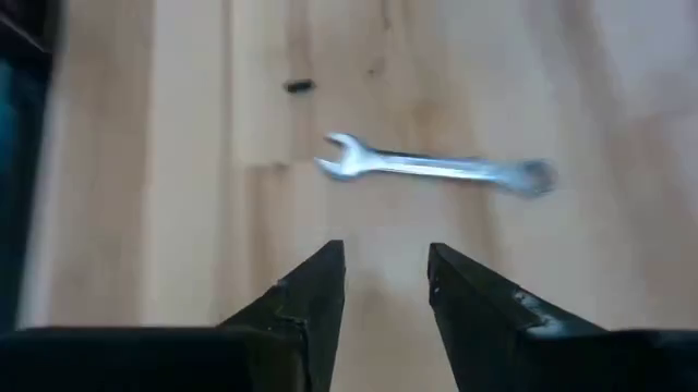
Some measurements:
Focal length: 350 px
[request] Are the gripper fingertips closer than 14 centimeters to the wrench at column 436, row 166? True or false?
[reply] true
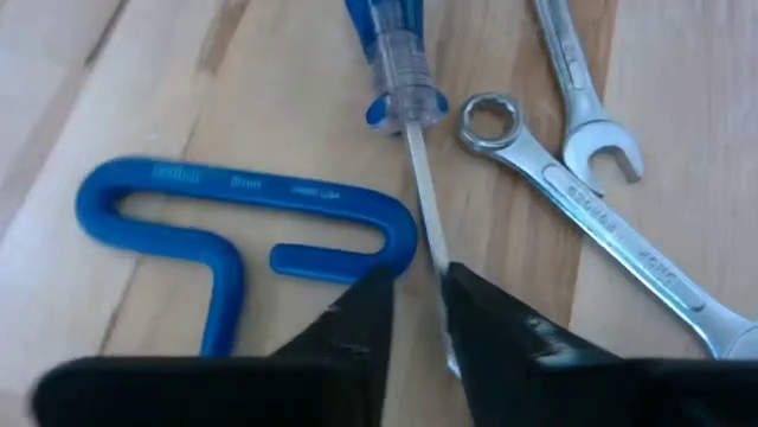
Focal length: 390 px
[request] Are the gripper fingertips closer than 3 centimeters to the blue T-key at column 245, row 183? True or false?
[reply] false
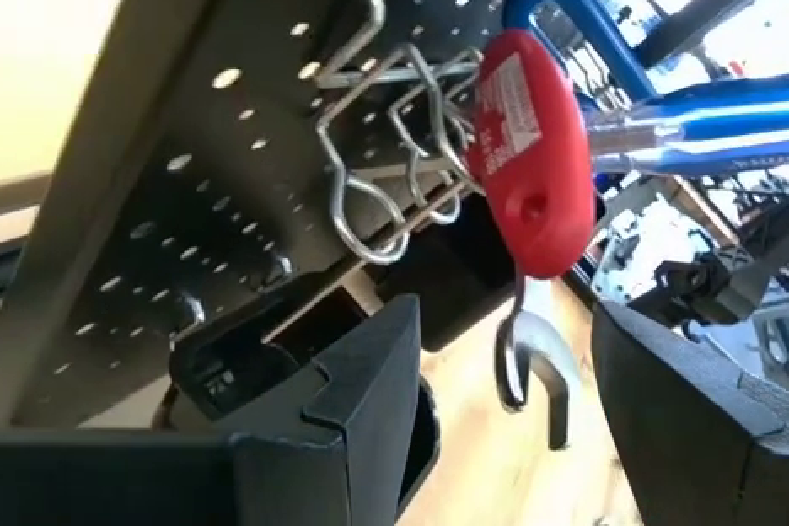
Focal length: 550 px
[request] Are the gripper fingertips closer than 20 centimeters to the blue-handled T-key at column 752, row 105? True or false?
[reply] true
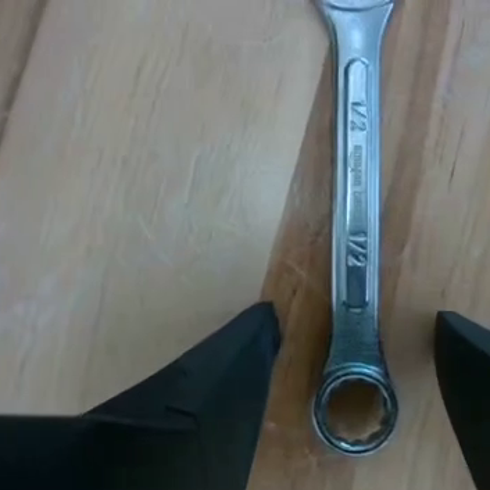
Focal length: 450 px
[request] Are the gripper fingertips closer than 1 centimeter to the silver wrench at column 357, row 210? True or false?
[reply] false
